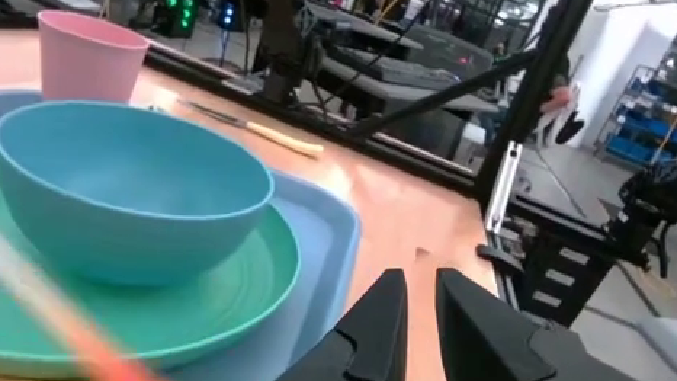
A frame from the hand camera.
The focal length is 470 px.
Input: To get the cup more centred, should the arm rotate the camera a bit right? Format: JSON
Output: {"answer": "no"}
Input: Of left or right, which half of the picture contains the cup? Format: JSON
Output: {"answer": "left"}
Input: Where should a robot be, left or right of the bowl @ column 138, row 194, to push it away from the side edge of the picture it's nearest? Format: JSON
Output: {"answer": "left"}
